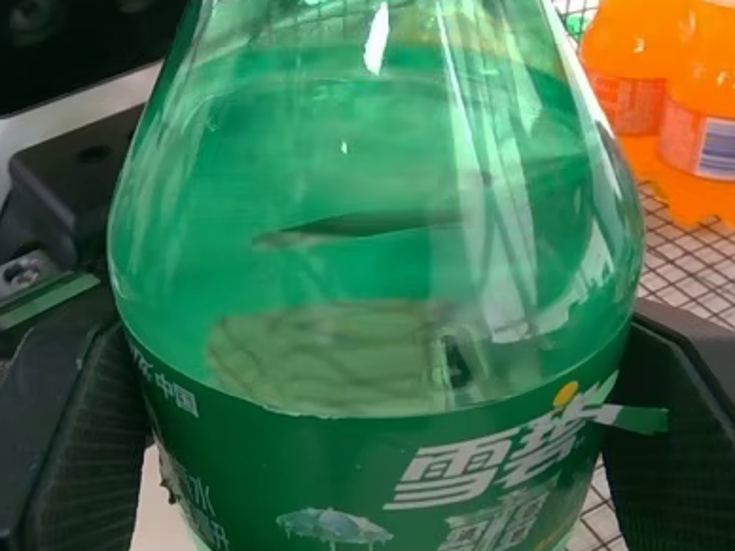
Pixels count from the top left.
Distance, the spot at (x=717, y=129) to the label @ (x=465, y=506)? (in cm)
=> Around 34.6 cm, point to point.
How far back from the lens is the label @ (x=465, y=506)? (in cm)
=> About 7.0 cm from the camera.
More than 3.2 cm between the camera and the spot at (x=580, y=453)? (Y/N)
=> Y.
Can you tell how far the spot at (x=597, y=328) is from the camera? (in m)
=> Approximately 0.069 m.
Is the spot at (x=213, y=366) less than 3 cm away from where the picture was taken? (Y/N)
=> N.
